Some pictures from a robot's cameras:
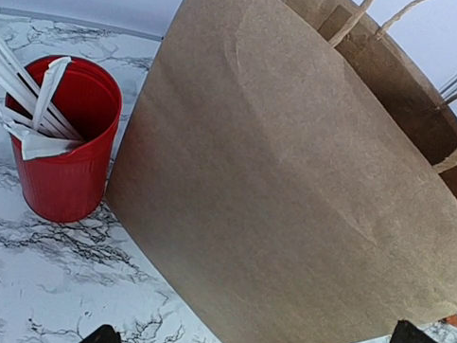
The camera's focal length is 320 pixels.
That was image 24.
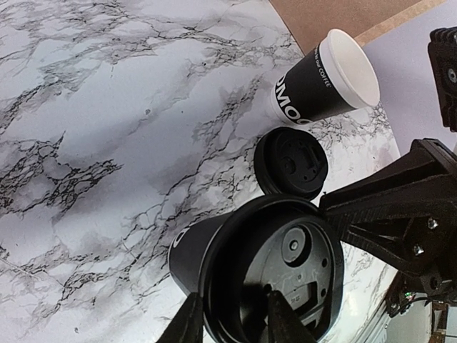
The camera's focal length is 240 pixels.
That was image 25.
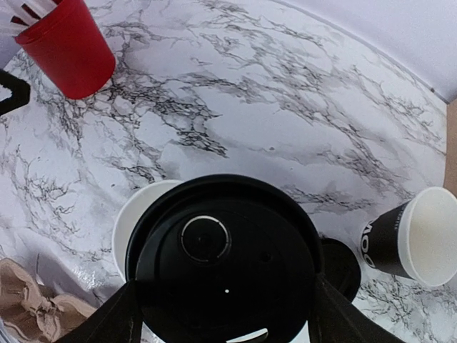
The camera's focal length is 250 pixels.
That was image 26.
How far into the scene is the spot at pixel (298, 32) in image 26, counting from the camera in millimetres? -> 362 millimeters
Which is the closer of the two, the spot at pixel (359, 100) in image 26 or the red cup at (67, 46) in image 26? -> the red cup at (67, 46) in image 26
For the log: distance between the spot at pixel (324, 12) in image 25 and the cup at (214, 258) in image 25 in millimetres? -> 364 millimeters
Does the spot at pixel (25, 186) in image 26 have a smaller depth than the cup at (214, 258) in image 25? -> no
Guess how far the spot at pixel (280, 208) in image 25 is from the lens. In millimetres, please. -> 109 millimeters
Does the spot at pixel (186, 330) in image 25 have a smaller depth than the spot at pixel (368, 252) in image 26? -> yes
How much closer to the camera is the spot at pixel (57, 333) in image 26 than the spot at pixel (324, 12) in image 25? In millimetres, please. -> 97 millimeters
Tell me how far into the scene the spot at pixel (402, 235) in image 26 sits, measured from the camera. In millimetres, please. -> 161 millimeters
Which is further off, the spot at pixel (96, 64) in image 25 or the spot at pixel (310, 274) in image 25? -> the spot at pixel (96, 64) in image 25
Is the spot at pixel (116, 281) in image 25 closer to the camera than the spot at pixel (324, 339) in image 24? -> yes
